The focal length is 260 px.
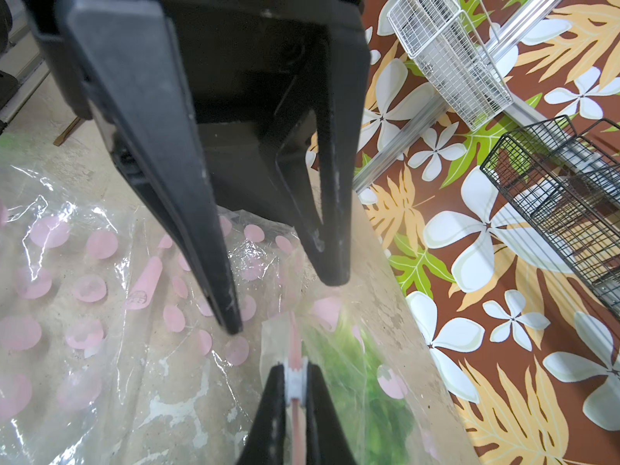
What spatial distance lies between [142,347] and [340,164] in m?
0.252

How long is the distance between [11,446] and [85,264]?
133mm

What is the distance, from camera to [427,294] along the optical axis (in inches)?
25.22

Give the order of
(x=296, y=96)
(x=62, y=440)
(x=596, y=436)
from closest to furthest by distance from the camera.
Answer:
(x=296, y=96) < (x=62, y=440) < (x=596, y=436)

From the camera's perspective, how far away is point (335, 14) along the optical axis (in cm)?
8.6

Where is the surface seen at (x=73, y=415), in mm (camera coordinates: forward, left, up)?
(182, 177, -127)

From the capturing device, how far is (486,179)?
1.982 feet

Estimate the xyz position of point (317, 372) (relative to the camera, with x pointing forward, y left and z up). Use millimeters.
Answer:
(88, -2, -44)

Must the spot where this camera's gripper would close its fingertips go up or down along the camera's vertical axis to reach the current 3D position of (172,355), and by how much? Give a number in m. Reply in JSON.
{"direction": "down", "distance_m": 0.062}

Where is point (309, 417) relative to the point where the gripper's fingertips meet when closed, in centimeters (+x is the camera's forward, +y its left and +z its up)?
(-2.1, -0.5, 0.2)

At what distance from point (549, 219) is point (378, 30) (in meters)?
0.473

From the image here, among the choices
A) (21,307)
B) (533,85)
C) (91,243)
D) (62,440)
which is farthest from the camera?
(533,85)

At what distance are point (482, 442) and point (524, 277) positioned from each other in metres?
0.295

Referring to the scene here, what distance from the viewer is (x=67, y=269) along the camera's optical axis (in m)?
0.228

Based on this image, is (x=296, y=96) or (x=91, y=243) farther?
(x=91, y=243)

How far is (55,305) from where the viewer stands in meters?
0.209

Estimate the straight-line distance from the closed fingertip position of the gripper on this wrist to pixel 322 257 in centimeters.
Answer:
4.4

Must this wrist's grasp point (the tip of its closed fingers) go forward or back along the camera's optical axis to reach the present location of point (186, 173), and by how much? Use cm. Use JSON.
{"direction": "back", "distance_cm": 3.2}

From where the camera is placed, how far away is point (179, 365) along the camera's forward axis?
246 millimetres

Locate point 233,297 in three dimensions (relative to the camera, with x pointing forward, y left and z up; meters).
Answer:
(0.076, 0.023, -0.018)

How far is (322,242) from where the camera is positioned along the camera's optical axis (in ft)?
0.356

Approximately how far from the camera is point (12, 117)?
0.892 ft

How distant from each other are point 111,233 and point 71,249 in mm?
39

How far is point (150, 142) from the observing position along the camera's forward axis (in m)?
0.058

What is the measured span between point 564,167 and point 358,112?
1.948 feet

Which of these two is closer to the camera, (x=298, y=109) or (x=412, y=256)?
(x=298, y=109)

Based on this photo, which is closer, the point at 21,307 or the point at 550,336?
the point at 21,307
